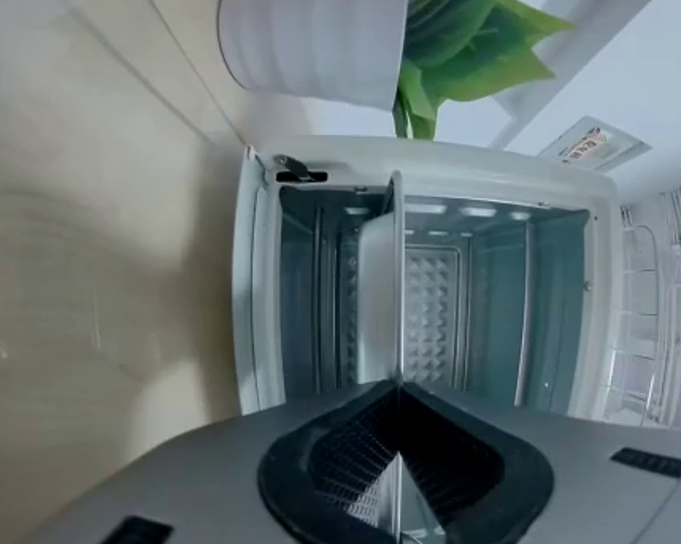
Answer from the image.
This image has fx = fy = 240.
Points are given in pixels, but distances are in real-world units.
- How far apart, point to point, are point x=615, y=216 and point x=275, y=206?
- 232mm
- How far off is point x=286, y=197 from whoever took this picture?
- 151mm
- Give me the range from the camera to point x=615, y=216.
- 98mm
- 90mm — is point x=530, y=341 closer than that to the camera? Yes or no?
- No
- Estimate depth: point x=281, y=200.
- 150mm
